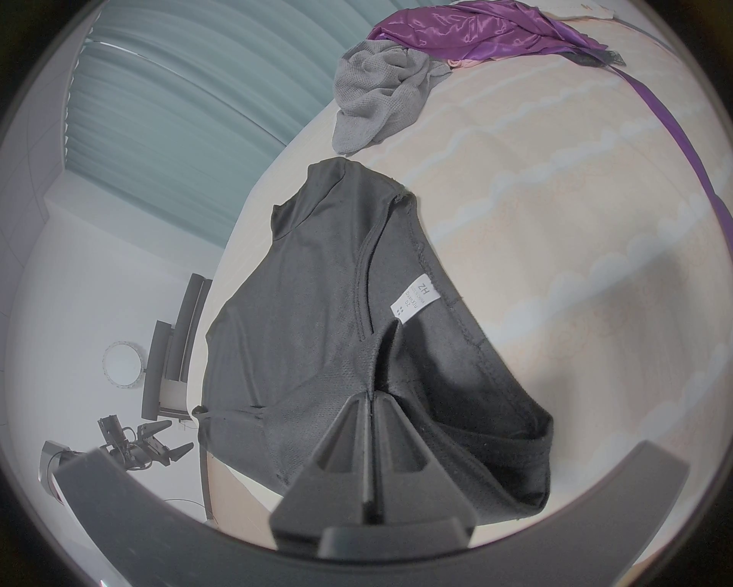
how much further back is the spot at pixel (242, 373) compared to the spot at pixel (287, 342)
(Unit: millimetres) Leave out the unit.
53
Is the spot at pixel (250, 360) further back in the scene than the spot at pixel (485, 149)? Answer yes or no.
yes
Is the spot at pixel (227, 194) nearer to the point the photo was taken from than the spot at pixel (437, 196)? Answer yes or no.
no
